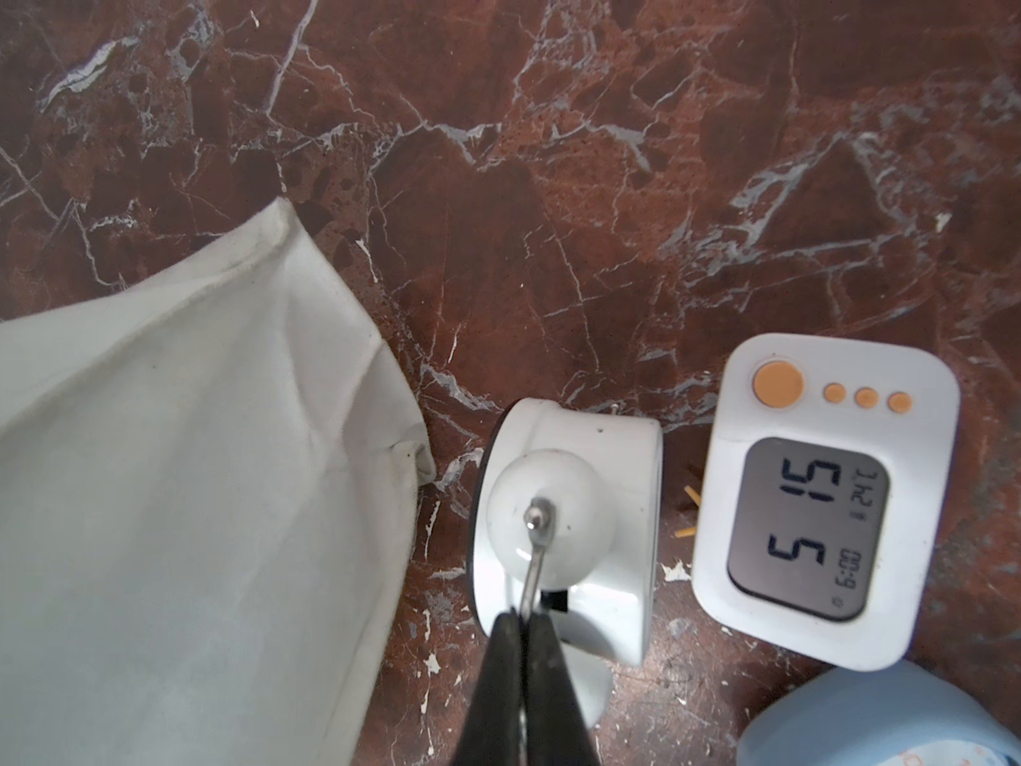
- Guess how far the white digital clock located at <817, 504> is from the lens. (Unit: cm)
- roughly 14.7 cm
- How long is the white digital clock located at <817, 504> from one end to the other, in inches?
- roughly 3.9 in
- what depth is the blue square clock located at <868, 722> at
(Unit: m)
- roughly 0.143 m
